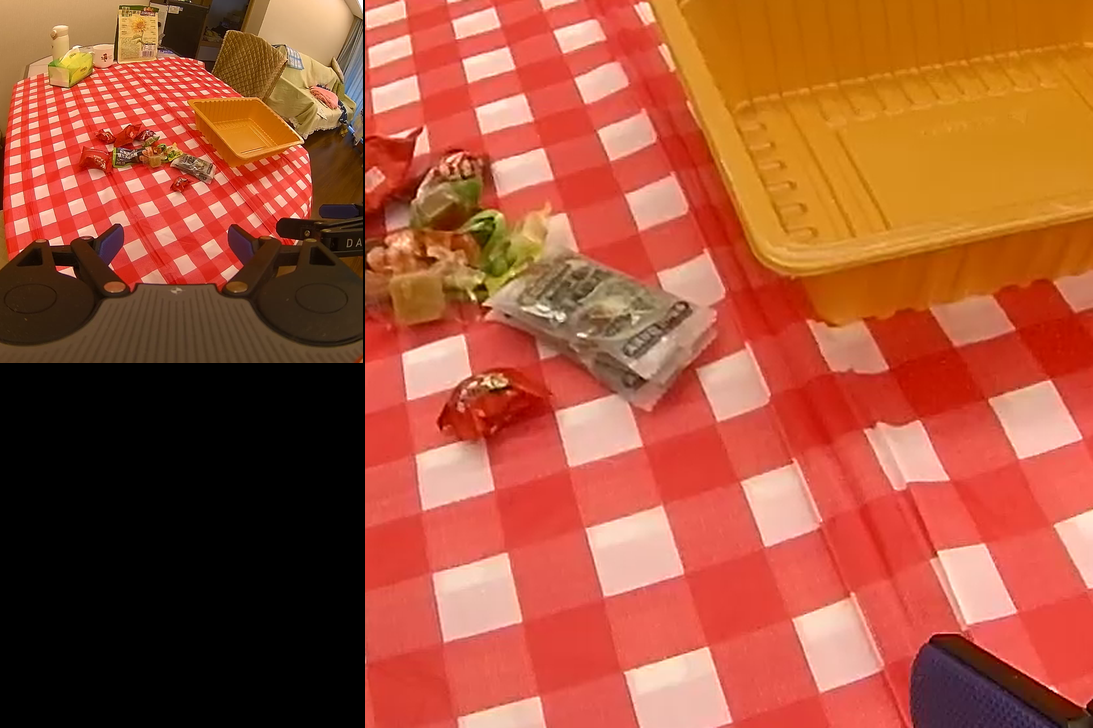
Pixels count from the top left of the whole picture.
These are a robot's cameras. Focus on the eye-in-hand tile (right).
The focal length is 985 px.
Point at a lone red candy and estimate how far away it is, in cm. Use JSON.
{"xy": [494, 402], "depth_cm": 37.0}
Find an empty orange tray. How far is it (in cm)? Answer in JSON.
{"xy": [1067, 262], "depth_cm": 36.2}
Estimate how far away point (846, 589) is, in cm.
31.0
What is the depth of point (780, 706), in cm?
29.2
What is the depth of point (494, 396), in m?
0.369
